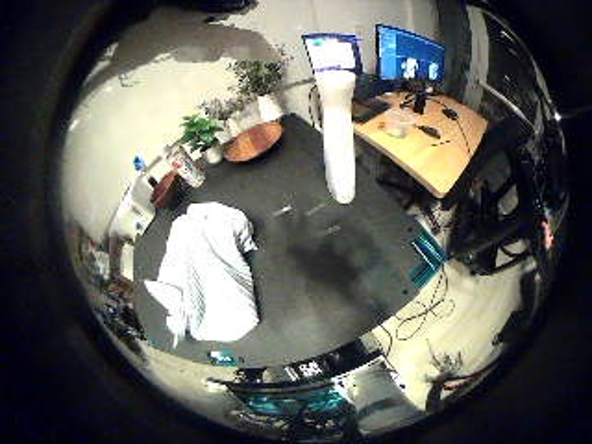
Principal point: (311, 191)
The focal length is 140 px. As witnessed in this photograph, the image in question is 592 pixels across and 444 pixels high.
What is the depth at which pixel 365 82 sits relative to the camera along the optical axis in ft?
1.76

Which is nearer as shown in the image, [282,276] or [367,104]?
[282,276]

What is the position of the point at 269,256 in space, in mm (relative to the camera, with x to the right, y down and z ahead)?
(-99, 151, 279)

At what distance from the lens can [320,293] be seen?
22.0cm

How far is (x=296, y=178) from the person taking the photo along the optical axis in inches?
16.11

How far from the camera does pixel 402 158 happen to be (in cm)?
40.5

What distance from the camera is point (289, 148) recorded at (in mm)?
511

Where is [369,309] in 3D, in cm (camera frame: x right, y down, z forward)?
(10.0, 22.1, 18.6)

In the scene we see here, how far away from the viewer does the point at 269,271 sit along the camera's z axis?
0.26 m

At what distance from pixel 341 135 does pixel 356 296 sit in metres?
0.28

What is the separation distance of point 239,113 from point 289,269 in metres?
0.76

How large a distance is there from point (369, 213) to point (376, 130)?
15.35 inches

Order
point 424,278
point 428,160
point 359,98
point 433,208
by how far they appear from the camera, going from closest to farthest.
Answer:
point 424,278 < point 428,160 < point 359,98 < point 433,208

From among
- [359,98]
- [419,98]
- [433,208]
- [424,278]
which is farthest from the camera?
[433,208]

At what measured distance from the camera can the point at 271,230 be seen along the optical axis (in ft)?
1.04

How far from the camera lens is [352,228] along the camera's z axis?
0.957ft

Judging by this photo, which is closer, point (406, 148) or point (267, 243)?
point (267, 243)

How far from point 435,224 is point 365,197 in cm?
103.8

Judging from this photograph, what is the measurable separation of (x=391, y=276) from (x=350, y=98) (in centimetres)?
31.4

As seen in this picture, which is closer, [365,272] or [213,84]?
[365,272]

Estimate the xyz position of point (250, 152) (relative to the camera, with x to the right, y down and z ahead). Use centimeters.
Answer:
(-23.5, -13.0, 48.0)

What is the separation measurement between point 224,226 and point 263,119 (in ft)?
1.80

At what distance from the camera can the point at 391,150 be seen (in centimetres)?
43.5
